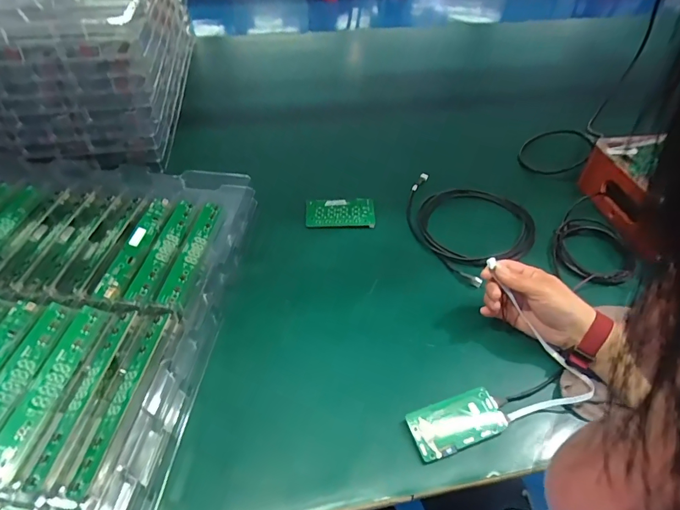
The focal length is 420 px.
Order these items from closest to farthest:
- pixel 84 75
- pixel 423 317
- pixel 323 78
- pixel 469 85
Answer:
pixel 423 317, pixel 84 75, pixel 469 85, pixel 323 78

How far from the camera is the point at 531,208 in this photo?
0.712 metres

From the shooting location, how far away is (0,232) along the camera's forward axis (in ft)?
1.745

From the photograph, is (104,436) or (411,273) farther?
(411,273)

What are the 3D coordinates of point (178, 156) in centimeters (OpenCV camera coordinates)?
(-41.8, -25.5, 107.6)

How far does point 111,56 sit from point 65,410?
0.476 metres

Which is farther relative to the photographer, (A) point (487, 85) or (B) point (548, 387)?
(A) point (487, 85)

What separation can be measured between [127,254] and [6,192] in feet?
0.739

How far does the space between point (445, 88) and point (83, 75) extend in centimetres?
69.1

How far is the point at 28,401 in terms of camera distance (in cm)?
38.6

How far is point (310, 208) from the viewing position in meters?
0.658

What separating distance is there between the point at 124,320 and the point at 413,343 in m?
0.336

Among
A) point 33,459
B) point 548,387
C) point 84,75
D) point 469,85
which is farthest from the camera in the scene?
point 469,85

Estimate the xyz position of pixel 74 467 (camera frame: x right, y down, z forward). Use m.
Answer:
(-0.225, 0.180, 0.352)

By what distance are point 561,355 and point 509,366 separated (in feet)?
0.193

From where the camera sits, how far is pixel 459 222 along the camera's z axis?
2.177 feet

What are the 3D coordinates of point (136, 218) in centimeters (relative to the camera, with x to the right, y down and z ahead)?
(-27.3, -4.9, 55.7)

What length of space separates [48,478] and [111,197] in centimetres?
36.8

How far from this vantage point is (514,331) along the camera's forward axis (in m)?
0.515

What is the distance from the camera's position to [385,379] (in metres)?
0.505

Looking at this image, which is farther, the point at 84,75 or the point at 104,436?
the point at 84,75

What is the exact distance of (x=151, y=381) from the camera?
40.7 cm

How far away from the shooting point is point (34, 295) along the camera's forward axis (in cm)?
46.9
